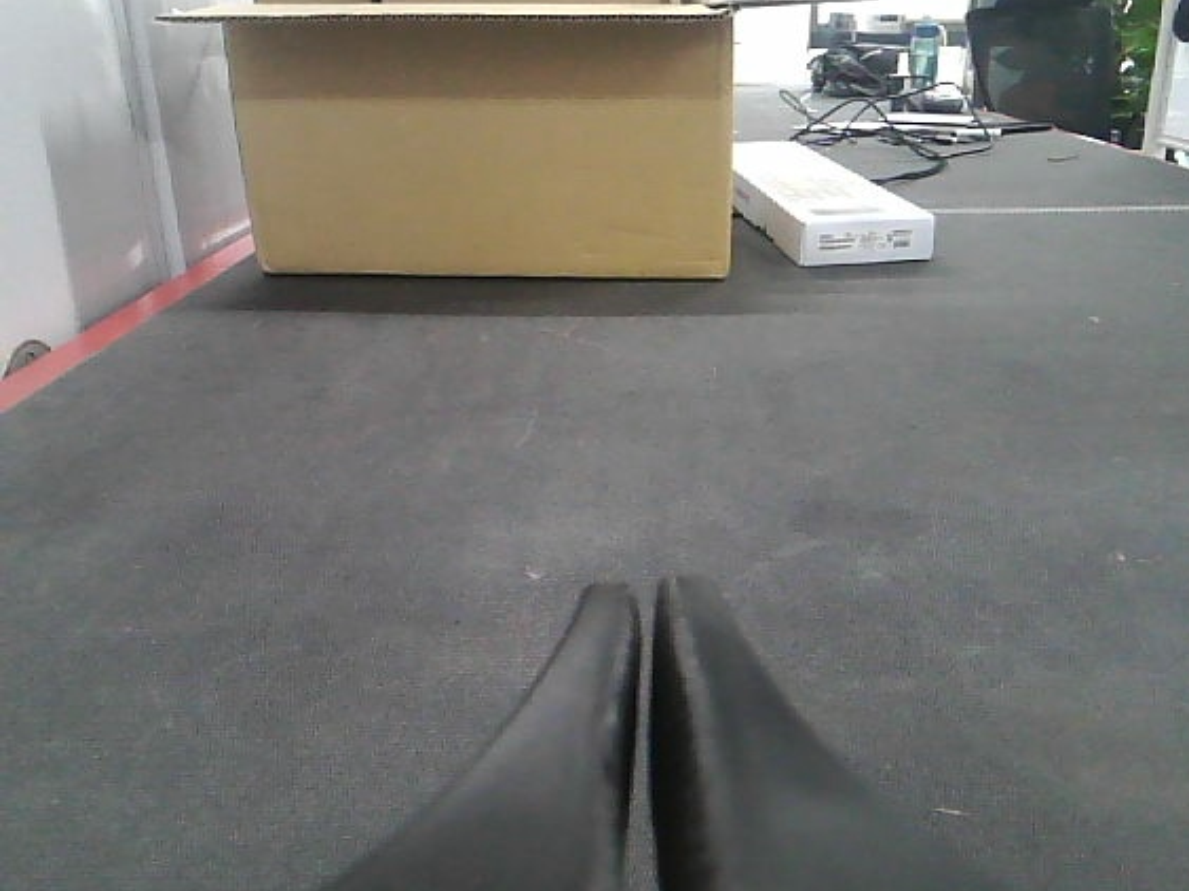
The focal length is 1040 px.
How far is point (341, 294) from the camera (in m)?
0.937
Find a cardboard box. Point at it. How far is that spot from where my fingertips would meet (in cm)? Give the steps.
Where the fingertips would meet: at (652, 649), depth: about 12.0 cm
Cardboard box: at (467, 140), depth: about 92.6 cm
Forward = object depth - fingertip depth = 92.6 - 12.0 = 80.6 cm
Right of the fingertips: about -16.2 cm
Down from the fingertips: about -25.1 cm
Straight-line distance = sqrt(forward^2 + right^2 + down^2) = sqrt(80.6^2 + (-16.2)^2 + (-25.1)^2) = 86.0 cm
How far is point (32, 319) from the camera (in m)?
0.831
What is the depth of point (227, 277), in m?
0.985
